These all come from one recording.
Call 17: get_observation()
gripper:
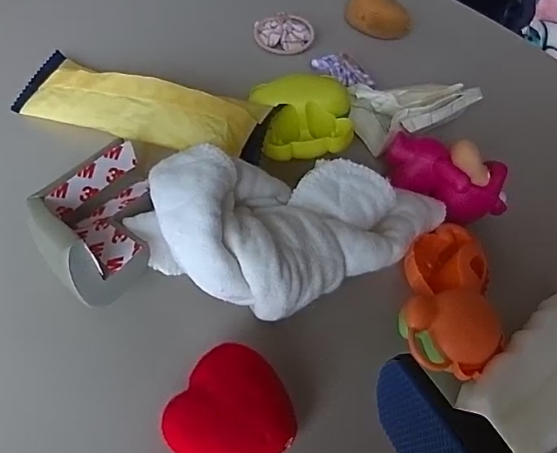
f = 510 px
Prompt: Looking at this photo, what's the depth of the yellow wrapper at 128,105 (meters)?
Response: About 0.243 m from the camera.

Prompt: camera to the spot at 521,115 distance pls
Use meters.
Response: 0.326 m.

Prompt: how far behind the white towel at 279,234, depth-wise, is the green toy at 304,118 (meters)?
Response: Approximately 0.062 m.

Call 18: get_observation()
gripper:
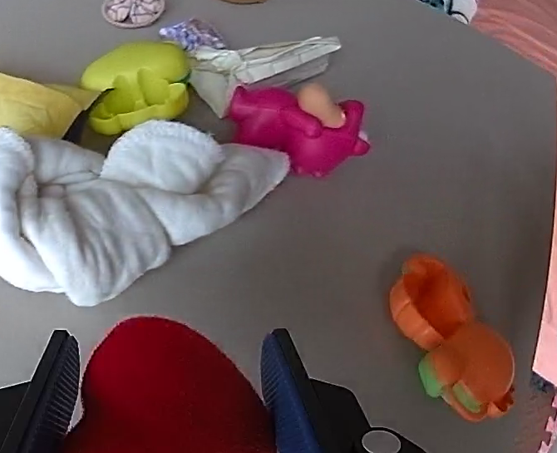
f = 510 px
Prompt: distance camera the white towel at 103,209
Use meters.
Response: I'd estimate 0.168 m.

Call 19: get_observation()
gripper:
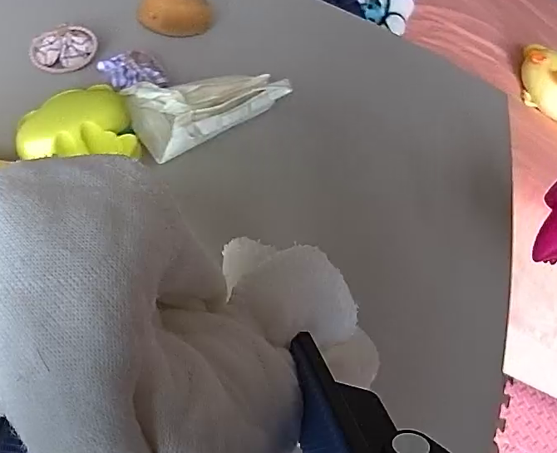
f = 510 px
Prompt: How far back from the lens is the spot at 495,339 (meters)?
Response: 0.248 m.

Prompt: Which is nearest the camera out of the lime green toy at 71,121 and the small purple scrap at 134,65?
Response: Going with the lime green toy.

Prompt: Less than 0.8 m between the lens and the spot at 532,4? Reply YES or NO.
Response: NO.

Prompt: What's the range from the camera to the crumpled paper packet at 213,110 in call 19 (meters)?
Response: Roughly 0.234 m from the viewpoint.

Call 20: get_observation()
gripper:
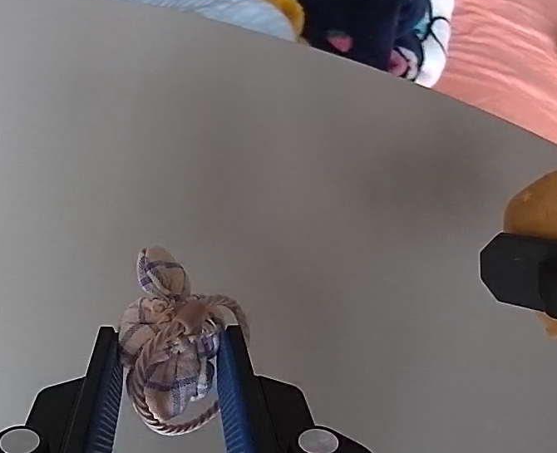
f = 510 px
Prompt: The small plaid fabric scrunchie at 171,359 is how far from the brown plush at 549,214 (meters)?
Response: I get 0.100 m.

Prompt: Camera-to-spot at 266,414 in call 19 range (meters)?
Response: Around 0.093 m.

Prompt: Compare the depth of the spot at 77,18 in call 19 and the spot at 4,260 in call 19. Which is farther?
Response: That would be the spot at 77,18 in call 19.

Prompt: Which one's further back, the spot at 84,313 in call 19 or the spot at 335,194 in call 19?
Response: The spot at 335,194 in call 19 is farther.

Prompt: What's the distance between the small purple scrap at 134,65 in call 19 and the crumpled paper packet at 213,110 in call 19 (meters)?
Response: Close to 0.061 m.

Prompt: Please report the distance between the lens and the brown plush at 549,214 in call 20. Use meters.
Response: The camera is 0.121 m from the brown plush at 549,214 in call 20.

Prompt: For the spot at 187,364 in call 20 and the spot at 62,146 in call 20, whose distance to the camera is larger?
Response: The spot at 62,146 in call 20 is deeper.

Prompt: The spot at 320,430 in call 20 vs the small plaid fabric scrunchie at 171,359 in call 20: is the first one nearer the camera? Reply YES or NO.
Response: YES.

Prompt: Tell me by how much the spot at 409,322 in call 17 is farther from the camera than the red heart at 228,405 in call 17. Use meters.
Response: by 0.028 m

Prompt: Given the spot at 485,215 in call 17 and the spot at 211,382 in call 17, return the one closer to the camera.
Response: The spot at 211,382 in call 17 sits closer.

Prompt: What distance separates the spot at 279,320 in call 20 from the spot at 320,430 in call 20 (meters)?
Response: About 0.108 m apart.

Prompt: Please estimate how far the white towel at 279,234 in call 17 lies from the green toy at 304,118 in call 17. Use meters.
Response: About 0.085 m, straight-line.

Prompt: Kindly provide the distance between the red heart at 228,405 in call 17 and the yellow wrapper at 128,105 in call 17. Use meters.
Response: About 0.153 m.

